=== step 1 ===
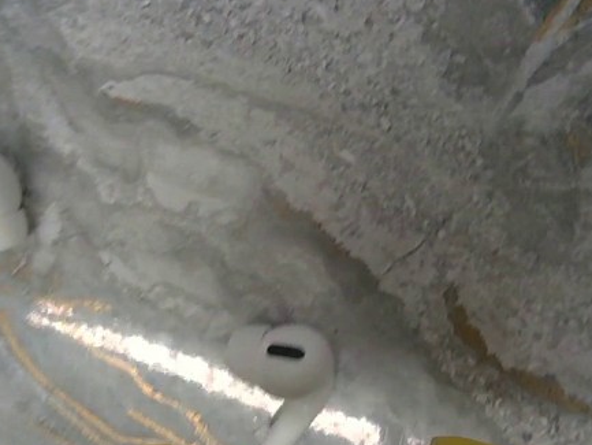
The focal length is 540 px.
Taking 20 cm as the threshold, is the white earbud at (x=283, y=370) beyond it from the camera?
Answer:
No.
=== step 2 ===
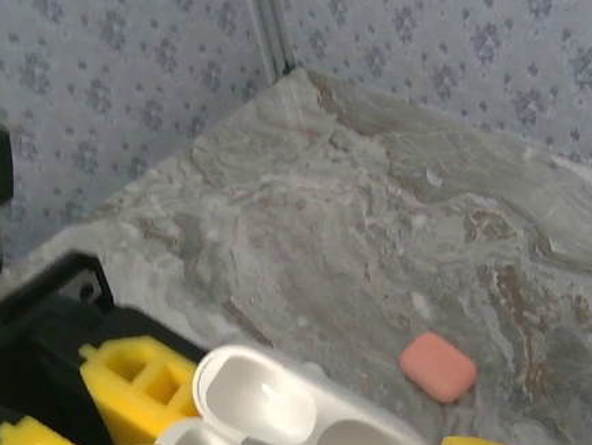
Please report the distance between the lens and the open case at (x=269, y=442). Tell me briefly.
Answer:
About 10.7 cm from the camera.
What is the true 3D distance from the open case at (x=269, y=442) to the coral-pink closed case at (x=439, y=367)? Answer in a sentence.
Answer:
I'd say 35.0 cm.
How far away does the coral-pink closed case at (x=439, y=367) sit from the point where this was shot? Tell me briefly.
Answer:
Roughly 42.7 cm from the viewpoint.
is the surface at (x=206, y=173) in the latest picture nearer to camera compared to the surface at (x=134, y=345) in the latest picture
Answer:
No.
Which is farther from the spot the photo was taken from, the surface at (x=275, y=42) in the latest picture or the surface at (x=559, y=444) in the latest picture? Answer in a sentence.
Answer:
That would be the surface at (x=275, y=42) in the latest picture.
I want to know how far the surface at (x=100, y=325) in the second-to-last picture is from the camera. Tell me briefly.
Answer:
Roughly 12.1 cm.
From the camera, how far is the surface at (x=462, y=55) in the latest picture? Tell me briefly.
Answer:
Maybe 64.1 cm.
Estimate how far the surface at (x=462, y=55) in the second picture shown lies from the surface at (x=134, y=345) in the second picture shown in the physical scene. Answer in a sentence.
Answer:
It comes to 59.7 cm.
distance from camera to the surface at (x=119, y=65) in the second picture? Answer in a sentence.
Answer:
The depth is 72.6 cm.
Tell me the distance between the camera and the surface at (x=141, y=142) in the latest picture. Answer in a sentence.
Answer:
It's 79.3 cm away.
